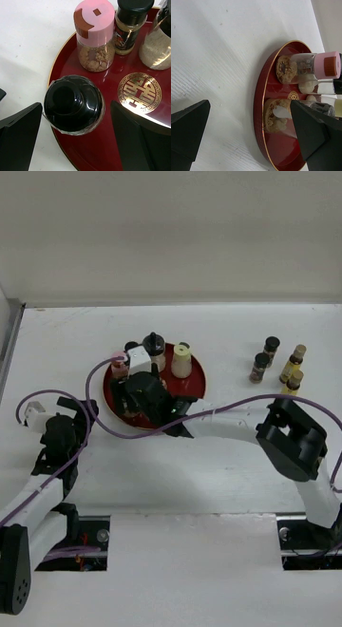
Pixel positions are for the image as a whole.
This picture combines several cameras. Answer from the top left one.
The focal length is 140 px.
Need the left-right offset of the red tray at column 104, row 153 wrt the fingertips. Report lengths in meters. Right 0.043 meters.
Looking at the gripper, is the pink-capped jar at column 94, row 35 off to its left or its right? Right.
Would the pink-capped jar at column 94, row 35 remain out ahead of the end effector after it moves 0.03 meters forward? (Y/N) Y.
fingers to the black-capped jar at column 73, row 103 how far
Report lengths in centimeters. About 5.1 centimeters.
